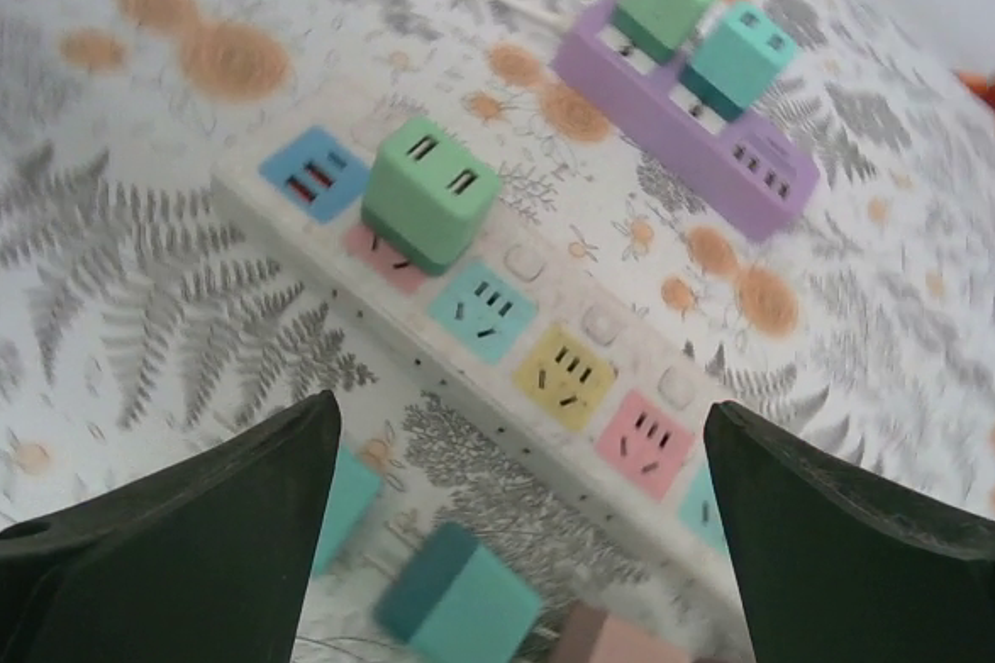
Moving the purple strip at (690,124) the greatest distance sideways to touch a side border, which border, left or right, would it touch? Left.
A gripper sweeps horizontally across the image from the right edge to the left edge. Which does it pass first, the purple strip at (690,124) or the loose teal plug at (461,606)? The purple strip.
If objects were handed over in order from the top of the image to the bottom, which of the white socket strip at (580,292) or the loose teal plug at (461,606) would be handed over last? The loose teal plug.
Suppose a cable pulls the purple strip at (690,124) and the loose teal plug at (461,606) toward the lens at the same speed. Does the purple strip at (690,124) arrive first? No.
